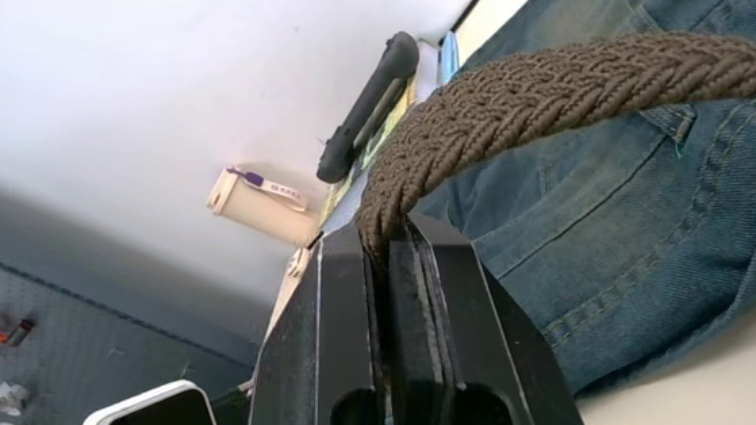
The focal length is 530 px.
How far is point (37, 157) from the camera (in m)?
0.93
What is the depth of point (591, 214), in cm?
26.0
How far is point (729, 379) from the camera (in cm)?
17.3
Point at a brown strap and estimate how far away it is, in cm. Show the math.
Pixel: (515, 99)
Endpoints: (365, 189), (739, 38)
Apparent span = √((739 − 365)² + (189 − 38)²) = 403 px
Actual span ≈ 5.6 cm
Distance = focal length × actual span / apparent span = 530 × 5.6 / 403 = 7.4 cm
